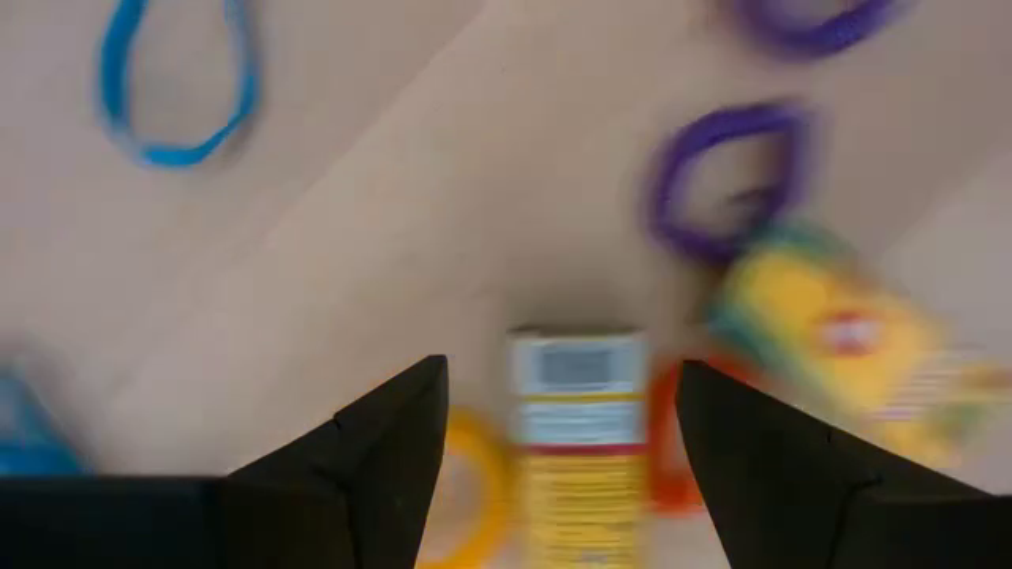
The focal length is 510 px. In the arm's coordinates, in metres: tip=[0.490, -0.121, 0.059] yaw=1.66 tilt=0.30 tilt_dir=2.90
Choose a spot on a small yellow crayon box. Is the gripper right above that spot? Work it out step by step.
Small yellow crayon box: pixel (577, 435)
Going straight down, the gripper lands at: (535, 349)
Offset right in the picture ≈ 0.012 m
Offset up in the picture ≈ -0.025 m
Picture right, in the arm's axes = (cos(yaw), sin(yaw)) = (cos(1.66), sin(1.66)) = (-0.089, 0.996)
Picture up, in the arm's axes = (-sin(yaw), cos(yaw)) = (-0.996, -0.089)
Move = offset right * picture right + offset up * picture up = 0.012 * (-0.089, 0.996) + (-0.025) * (-0.996, -0.089) = (0.024, 0.014) m
New position = tip + move = (0.490, -0.121) + (0.024, 0.014) = (0.514, -0.107) m
Length of the move = sqrt(0.024^2 + 0.014^2) = 0.028 m
Lined up (within 0.02 m)? 0.028 >= 0.02, so no
